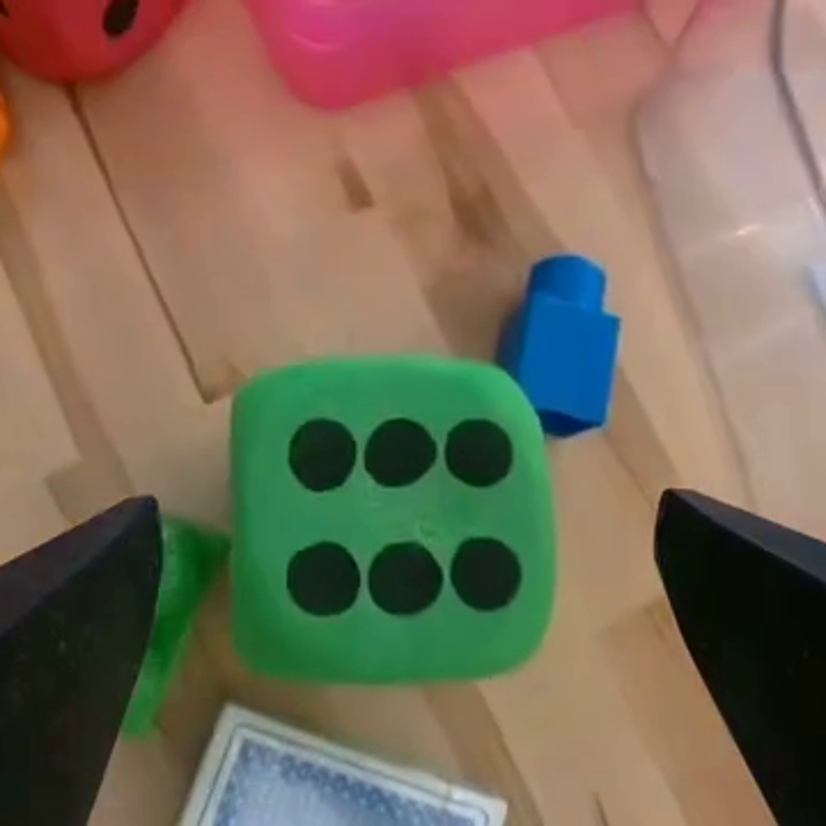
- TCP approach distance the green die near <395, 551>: 57 millimetres
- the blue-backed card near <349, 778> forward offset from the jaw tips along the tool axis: 73 millimetres
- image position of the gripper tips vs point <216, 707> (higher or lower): higher
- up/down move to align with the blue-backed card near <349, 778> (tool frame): down 124 millimetres
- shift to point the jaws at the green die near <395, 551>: left 2 millimetres, then down 37 millimetres
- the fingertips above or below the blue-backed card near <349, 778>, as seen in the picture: above
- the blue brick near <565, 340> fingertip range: 149 millimetres
